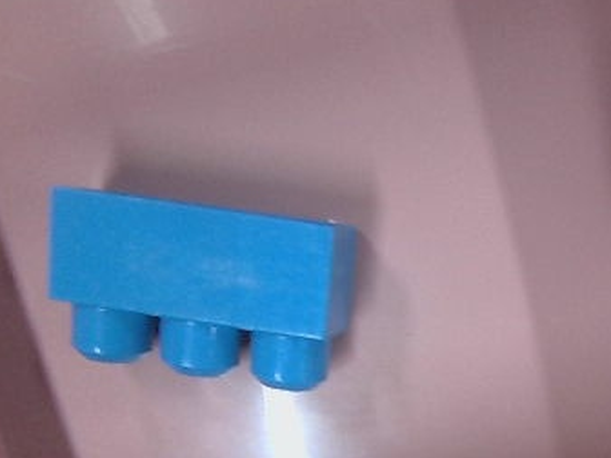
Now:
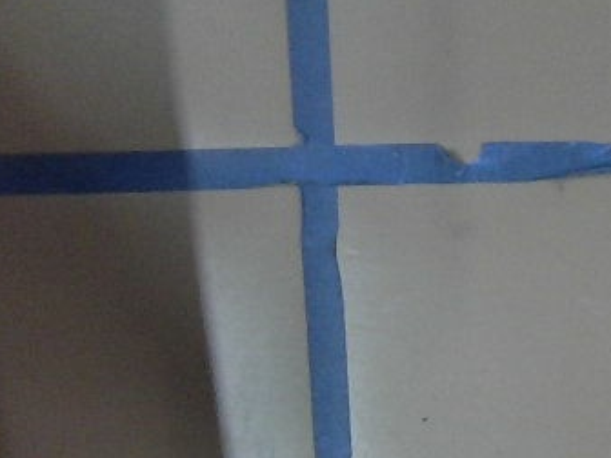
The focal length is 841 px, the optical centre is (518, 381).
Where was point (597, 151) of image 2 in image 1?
out of view
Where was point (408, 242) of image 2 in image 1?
out of view
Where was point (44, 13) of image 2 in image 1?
out of view
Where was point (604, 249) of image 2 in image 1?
out of view
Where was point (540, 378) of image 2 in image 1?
out of view
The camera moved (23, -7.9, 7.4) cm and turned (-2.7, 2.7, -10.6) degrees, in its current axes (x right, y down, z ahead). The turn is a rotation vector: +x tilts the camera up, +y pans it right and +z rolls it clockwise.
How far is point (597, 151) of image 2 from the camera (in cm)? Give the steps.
In image 1: out of view, so can't triangulate
Estimated depth: about 21.0 cm
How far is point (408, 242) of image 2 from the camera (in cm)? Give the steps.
In image 1: out of view, so can't triangulate
Estimated depth: about 21.5 cm
